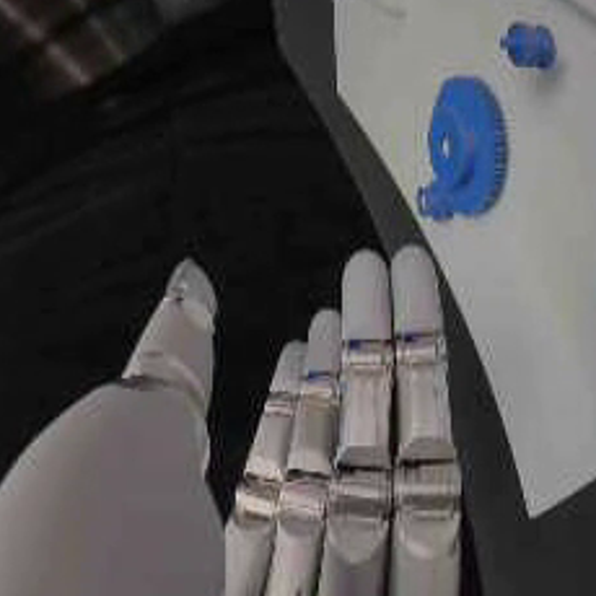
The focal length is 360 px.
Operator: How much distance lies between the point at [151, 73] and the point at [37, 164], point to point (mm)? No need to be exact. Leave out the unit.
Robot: 625
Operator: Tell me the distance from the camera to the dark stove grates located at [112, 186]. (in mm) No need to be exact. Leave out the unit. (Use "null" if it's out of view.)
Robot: null
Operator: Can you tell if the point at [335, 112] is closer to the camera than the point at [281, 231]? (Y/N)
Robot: Y
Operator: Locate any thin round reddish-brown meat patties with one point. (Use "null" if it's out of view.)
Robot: null
